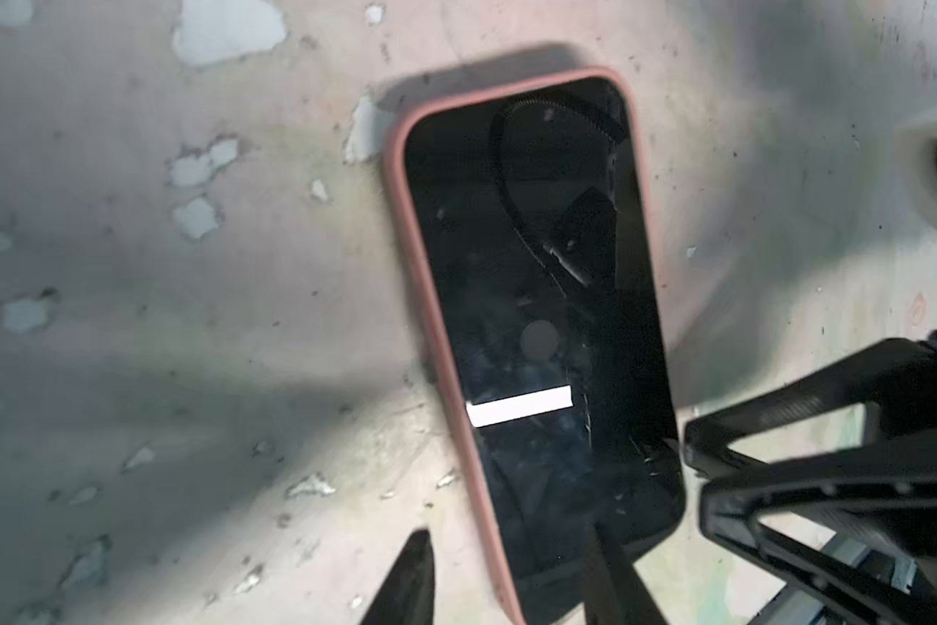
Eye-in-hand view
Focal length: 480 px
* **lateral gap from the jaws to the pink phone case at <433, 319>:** Left: 17 millimetres
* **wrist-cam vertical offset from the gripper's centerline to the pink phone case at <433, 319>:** Up: 22 millimetres
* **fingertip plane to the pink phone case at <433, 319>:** 42 millimetres
